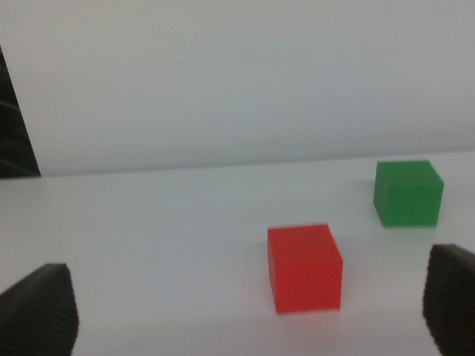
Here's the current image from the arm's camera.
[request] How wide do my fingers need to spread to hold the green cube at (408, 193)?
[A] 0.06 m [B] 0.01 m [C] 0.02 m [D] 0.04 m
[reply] A
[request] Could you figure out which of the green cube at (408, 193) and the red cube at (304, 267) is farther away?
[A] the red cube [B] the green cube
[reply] B
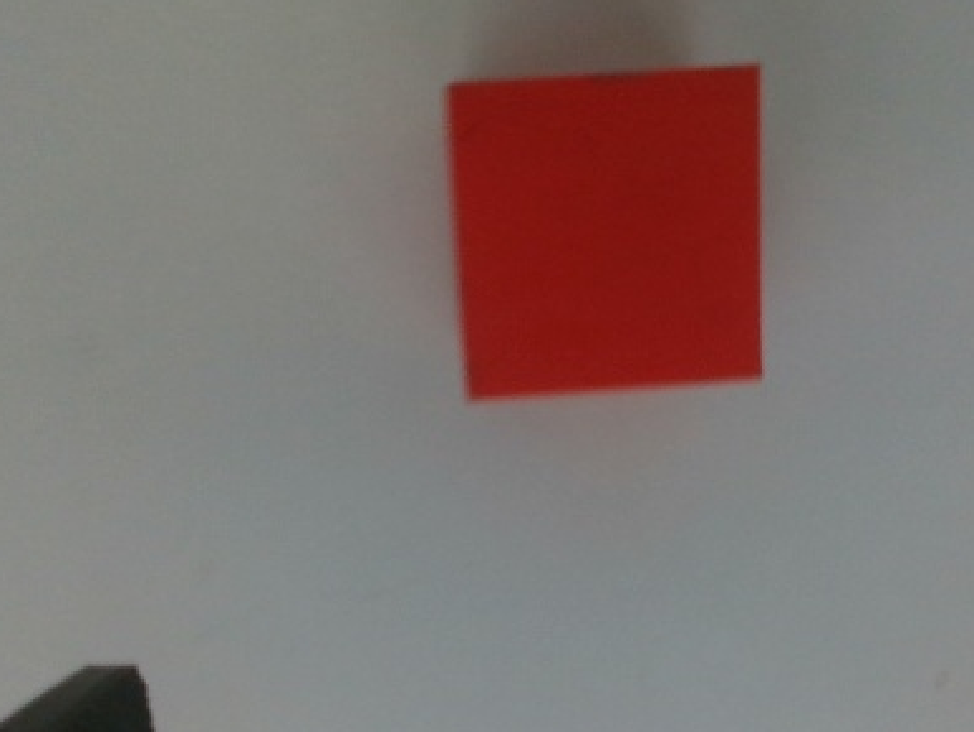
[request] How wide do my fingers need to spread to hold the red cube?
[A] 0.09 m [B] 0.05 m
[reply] B
